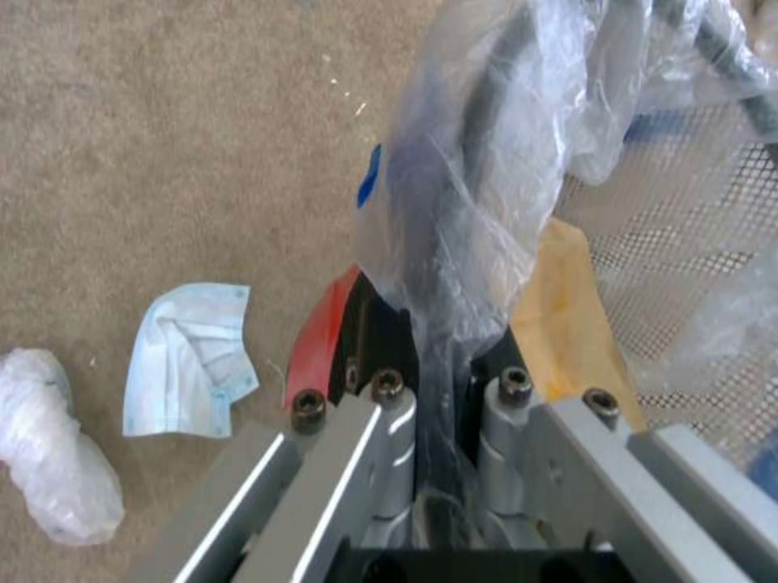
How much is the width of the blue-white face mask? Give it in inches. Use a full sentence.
Width-wise, the blue-white face mask comes in at 4 in.

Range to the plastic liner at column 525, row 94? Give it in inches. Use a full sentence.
The plastic liner at column 525, row 94 sits 4 in from the camera.

